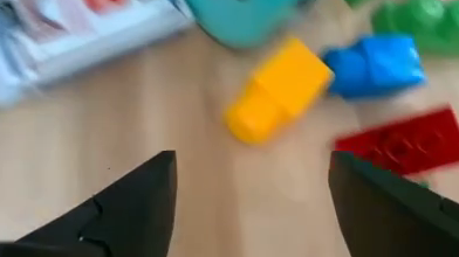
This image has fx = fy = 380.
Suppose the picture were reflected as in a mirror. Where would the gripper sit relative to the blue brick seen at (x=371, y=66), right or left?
right
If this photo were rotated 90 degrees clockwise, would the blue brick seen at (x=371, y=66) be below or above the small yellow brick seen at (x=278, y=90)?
below
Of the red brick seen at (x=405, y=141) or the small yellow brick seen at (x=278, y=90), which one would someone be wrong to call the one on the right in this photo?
the small yellow brick
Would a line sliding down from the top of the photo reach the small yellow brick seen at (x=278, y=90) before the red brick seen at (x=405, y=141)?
yes
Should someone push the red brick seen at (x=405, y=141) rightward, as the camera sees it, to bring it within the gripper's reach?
no
